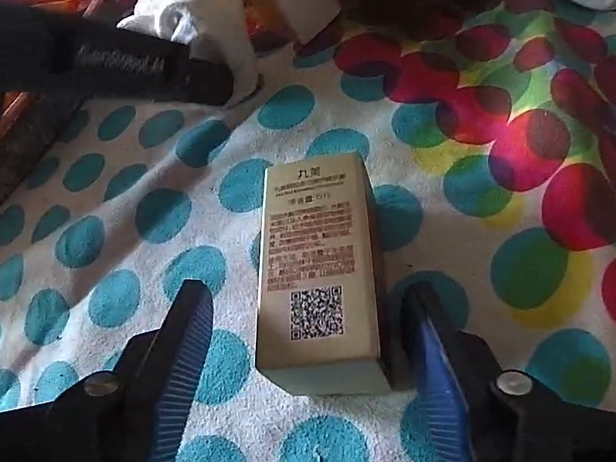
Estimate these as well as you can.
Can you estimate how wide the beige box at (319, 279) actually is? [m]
0.029 m
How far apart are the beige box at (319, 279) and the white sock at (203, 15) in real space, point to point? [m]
0.110 m
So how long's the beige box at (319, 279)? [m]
0.065 m
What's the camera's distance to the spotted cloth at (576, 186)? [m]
0.129 m
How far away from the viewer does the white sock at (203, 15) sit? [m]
0.169 m
